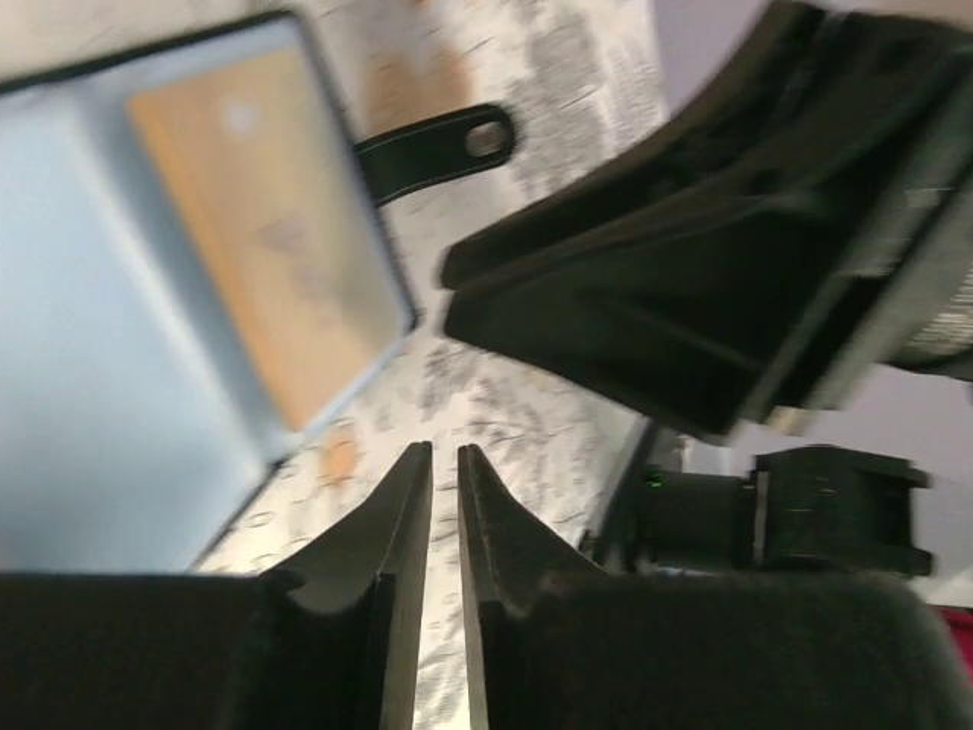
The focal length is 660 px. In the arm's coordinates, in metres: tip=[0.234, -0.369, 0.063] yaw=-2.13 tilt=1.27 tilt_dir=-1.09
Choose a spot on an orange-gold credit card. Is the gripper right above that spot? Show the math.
Orange-gold credit card: pixel (239, 136)
Spot straight below the gripper: (275, 449)
Gap right in the image ≈ -0.028 m
Gap up in the image ≈ 0.073 m
Image right, in the arm's axes = (cos(yaw), sin(yaw)) = (cos(-2.13), sin(-2.13)) = (-0.531, -0.848)
Image up, in the arm's axes = (-sin(yaw), cos(yaw)) = (0.848, -0.531)
Move = gap right · image right + gap up · image up = -0.028 · (-0.531, -0.848) + 0.073 · (0.848, -0.531) = (0.077, -0.015) m
Goal = tip + move = (0.234, -0.369) + (0.077, -0.015) = (0.311, -0.384) m
Length of the move = √(0.077² + (-0.015)²) = 0.078 m
Lined up (within 0.02 m)? 0.078 ≥ 0.02, so no
